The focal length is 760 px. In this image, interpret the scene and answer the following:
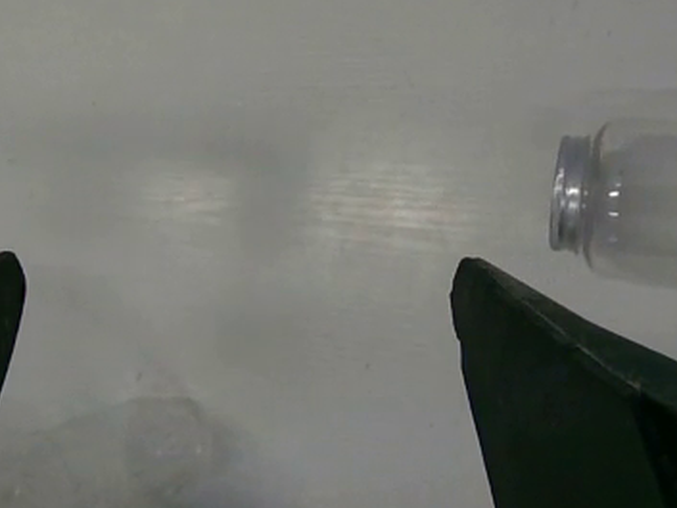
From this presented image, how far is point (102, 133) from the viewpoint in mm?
474

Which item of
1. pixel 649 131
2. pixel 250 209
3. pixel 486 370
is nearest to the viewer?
pixel 486 370

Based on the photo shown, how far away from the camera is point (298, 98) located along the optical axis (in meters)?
0.430

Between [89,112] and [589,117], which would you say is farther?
[89,112]

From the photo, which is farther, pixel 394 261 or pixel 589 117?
pixel 394 261

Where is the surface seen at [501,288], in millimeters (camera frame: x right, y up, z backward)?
(26, -5, -125)

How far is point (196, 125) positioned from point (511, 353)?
14.31 inches

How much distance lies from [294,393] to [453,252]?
11.9cm

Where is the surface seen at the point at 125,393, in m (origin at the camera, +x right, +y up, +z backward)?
(-0.132, -0.087, -0.466)

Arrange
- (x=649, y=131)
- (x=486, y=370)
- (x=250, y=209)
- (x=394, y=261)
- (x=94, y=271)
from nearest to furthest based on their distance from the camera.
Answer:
(x=486, y=370) → (x=649, y=131) → (x=394, y=261) → (x=250, y=209) → (x=94, y=271)

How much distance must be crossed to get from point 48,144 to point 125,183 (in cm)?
6.9

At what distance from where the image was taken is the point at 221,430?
0.445m

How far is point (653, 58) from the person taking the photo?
371 millimetres

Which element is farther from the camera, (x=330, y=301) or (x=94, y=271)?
(x=94, y=271)

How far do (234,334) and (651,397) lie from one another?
37.2 cm

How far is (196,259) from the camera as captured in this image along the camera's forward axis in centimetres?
45.0

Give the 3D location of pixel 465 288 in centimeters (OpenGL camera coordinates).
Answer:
(2.3, -0.6, -14.5)

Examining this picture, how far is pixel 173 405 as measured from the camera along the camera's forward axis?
0.455m

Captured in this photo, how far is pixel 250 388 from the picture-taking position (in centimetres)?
43.9

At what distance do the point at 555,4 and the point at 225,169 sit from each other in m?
0.203

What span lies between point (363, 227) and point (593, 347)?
31.7 cm

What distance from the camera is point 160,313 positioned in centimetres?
45.8

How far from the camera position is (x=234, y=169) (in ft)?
1.453
